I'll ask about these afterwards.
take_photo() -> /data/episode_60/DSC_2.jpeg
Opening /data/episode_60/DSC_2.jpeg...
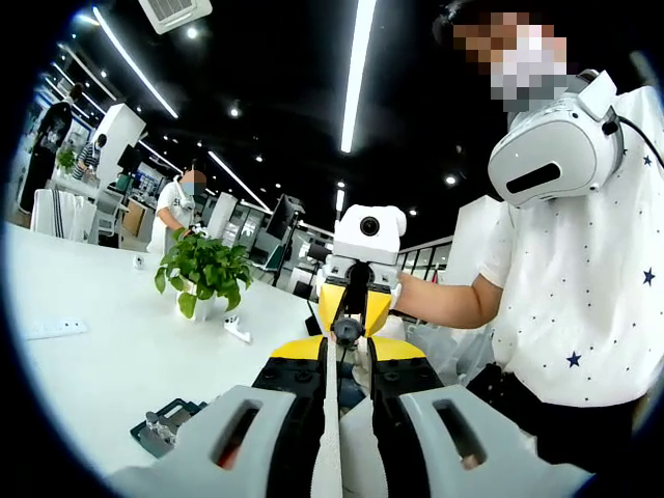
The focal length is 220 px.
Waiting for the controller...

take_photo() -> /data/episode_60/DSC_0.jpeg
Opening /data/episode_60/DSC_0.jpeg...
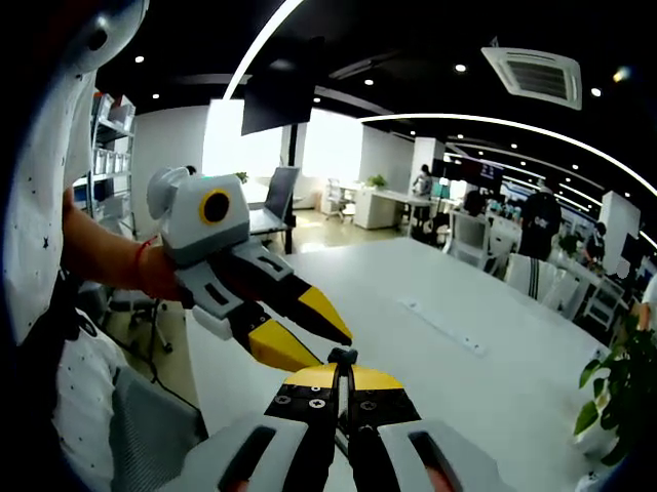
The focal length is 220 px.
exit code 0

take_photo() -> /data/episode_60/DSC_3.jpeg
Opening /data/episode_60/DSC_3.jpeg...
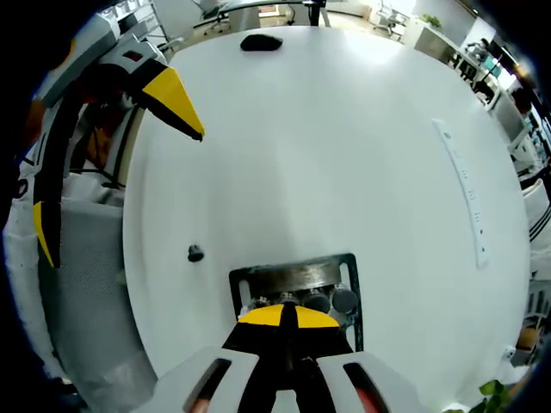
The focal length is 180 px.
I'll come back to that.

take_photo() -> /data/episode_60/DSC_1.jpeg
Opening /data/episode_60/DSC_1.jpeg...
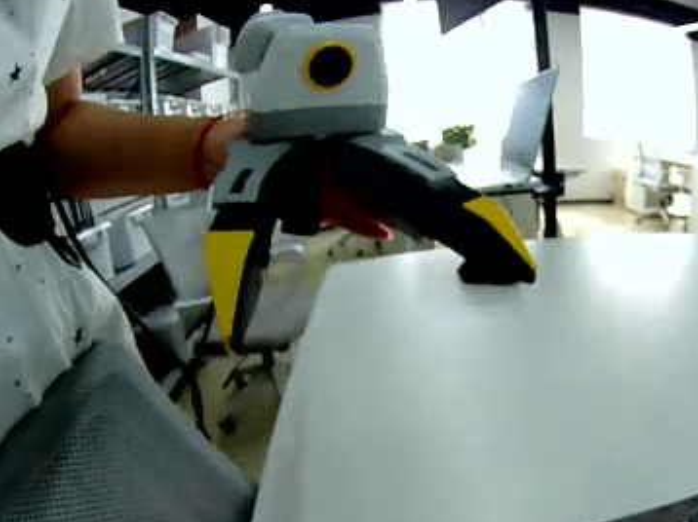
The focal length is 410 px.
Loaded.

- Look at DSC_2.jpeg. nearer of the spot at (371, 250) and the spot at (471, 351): spot at (371, 250)
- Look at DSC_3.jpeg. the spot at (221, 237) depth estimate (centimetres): 19
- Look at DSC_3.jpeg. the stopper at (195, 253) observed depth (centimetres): 18
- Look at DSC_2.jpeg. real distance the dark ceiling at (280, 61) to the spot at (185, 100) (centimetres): 193
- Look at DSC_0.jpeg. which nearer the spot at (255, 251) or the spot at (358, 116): spot at (255, 251)
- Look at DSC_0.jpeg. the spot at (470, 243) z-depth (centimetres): 183
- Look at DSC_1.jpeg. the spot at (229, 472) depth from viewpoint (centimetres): 28
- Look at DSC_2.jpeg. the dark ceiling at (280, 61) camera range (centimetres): 159
